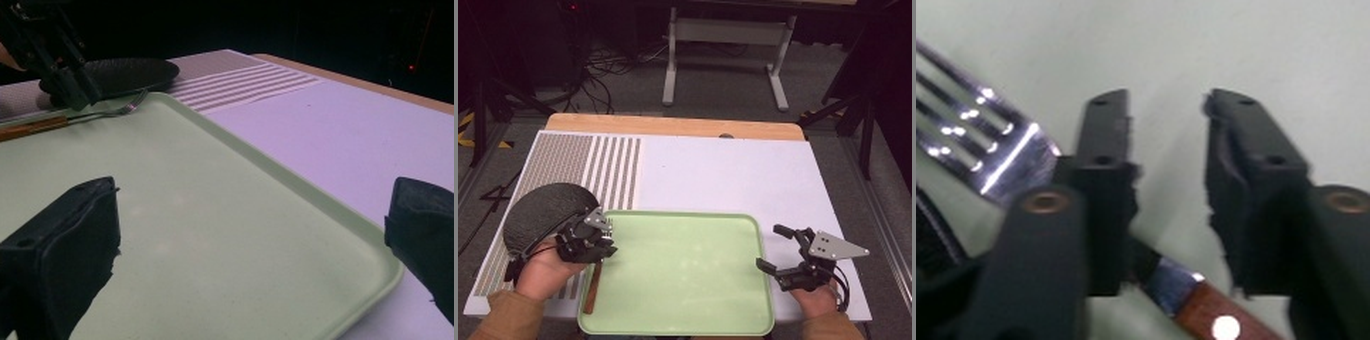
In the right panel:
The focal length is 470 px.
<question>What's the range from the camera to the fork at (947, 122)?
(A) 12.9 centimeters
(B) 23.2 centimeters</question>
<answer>A</answer>
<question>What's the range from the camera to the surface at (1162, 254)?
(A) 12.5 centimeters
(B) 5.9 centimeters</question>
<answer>A</answer>
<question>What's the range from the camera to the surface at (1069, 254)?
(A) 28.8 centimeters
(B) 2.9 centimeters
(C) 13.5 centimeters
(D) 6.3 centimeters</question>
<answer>D</answer>
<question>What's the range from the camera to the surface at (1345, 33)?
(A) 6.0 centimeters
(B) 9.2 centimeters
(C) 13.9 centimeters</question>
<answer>C</answer>
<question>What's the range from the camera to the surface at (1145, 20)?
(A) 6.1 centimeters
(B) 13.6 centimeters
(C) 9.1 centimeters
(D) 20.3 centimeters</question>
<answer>B</answer>
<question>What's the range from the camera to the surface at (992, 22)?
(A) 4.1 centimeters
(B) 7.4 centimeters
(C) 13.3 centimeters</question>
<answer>C</answer>
